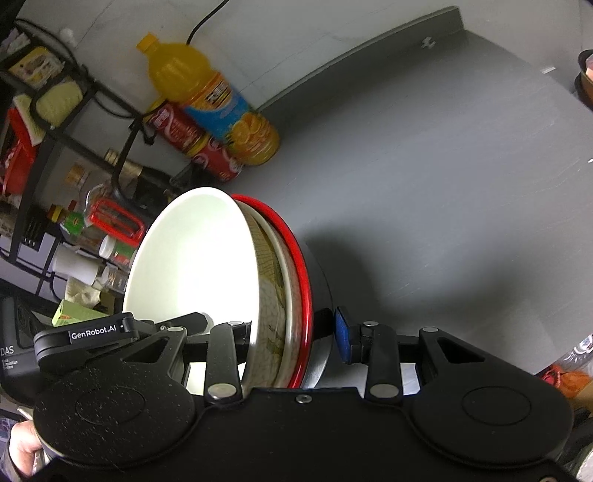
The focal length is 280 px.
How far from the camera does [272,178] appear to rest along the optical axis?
40.2cm

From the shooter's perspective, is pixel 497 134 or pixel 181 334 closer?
pixel 181 334

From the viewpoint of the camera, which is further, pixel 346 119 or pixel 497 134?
pixel 346 119

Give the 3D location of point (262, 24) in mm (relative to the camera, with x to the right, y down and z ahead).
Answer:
(-64, -337, 312)

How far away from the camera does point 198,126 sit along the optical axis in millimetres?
394

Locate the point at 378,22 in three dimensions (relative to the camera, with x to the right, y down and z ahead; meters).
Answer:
(0.121, -0.366, 0.326)

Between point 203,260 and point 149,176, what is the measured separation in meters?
0.299

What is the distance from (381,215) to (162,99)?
365 millimetres

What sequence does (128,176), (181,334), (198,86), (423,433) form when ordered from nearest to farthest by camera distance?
1. (423,433)
2. (181,334)
3. (198,86)
4. (128,176)

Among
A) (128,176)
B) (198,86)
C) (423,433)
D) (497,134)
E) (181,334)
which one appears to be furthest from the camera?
(128,176)

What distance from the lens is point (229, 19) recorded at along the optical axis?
0.294 m

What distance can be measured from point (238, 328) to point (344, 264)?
7.22 inches

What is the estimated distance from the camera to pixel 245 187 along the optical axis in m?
0.435

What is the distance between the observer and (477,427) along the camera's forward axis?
3.9 centimetres

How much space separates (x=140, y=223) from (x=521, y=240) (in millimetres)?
462

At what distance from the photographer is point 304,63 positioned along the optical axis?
0.382m

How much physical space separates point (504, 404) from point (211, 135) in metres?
0.467

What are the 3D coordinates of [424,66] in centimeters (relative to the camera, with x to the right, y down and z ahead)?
(18.5, -27.6, 32.7)

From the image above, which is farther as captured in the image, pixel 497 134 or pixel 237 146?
pixel 237 146

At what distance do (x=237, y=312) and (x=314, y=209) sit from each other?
6.95 inches

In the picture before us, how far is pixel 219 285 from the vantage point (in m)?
0.200

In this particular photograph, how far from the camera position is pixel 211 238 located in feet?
0.630

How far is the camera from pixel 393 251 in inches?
9.86
